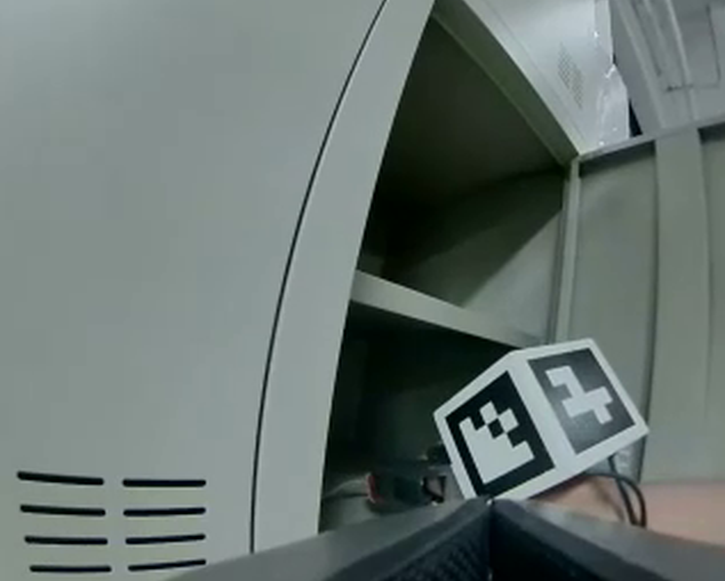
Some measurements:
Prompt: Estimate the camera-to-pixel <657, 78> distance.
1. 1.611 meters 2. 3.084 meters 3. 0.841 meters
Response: 2

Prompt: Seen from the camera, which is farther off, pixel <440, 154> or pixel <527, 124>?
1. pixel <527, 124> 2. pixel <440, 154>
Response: 2

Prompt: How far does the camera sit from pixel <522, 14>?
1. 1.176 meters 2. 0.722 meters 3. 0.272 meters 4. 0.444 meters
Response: 3

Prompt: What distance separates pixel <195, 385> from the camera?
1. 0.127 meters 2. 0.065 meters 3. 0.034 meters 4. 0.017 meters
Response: 1

